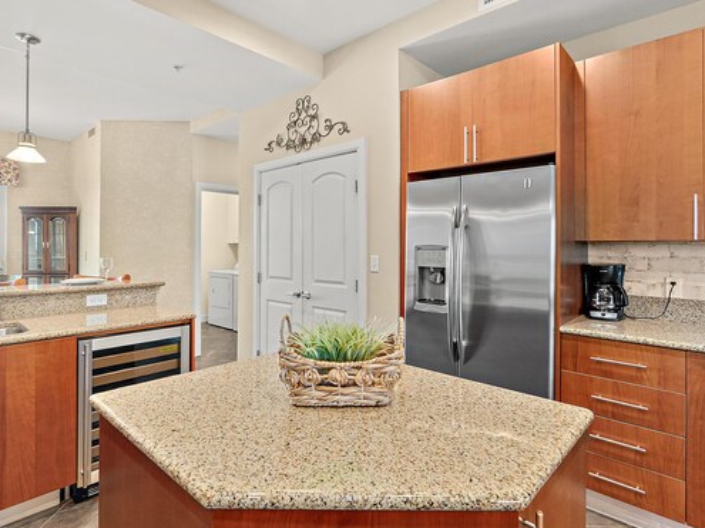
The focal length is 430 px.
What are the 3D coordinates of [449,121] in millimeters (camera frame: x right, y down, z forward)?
(579, -854, 2587)

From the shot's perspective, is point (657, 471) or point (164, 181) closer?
point (657, 471)

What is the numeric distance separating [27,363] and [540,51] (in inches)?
116

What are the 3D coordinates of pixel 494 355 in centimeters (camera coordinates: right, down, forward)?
(76, 49, 233)

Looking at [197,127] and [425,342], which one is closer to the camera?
[425,342]

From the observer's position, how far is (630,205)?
2.31 metres

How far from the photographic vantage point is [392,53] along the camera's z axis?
291 cm

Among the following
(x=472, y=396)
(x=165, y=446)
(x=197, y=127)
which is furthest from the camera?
(x=197, y=127)

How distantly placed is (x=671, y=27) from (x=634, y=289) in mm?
1503

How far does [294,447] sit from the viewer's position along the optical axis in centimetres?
86

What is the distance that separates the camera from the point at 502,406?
1107mm

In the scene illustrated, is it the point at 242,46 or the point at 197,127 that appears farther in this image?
the point at 197,127

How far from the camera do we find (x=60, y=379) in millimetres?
2137

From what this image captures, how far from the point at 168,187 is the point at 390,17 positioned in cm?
337

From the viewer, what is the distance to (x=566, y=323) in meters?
2.24

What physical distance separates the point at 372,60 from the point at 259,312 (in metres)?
2.28

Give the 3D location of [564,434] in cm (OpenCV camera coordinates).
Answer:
(45, 36, 93)

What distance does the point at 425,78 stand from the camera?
3112 mm

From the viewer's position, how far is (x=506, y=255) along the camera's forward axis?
2.28 meters

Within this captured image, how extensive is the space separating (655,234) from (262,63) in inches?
105

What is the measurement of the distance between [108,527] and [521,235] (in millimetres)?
2029

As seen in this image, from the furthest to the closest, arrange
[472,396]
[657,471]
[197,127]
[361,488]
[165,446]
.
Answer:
[197,127] → [657,471] → [472,396] → [165,446] → [361,488]

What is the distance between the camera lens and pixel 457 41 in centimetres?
279
